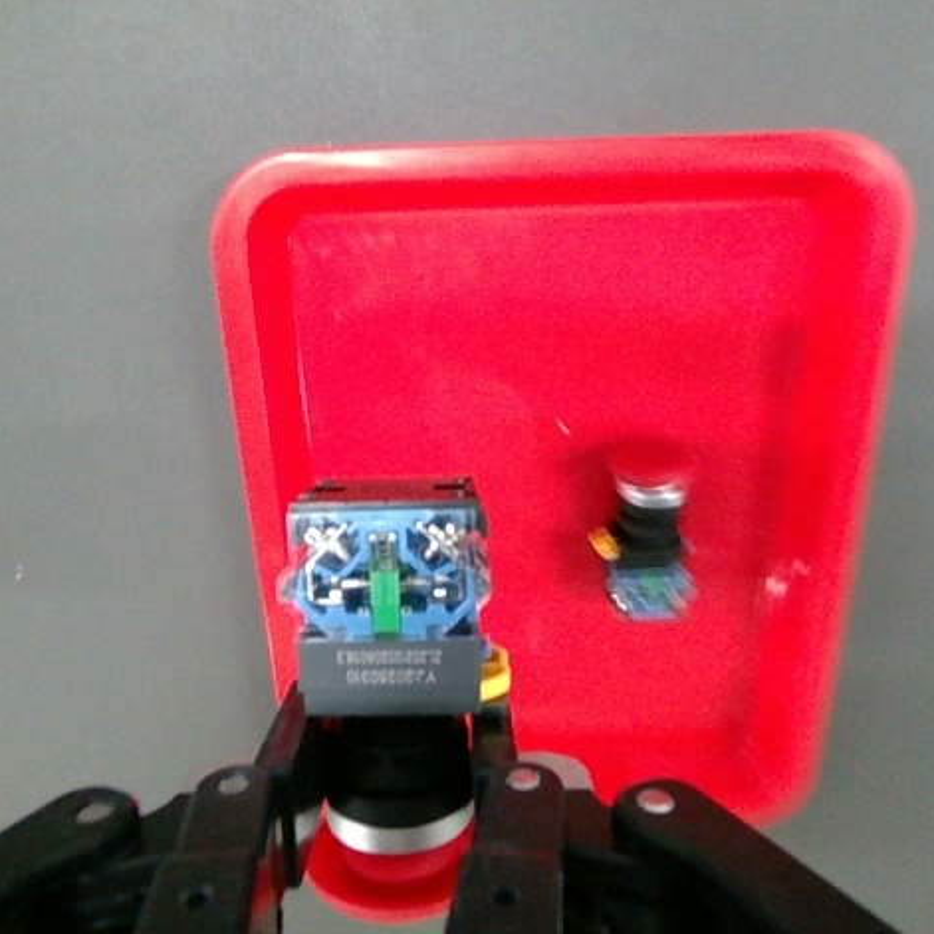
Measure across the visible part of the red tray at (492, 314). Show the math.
Real size ≈ 26.8 cm
Edge pixels: (232, 385), (866, 488)
Apparent size = sqrt((866 - 232)^2 + (488 - 385)^2) = 642 px
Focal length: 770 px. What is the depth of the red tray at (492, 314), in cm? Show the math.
Depth = focal length * real size / apparent size = 770 * 26.8 / 642 = 32.1 cm
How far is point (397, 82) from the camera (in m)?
0.296
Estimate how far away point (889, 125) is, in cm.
29.7
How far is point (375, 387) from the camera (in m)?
0.341
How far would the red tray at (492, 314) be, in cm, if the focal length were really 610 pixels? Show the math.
Depth = focal length * real size / apparent size = 610 * 26.8 / 642 = 25.5 cm
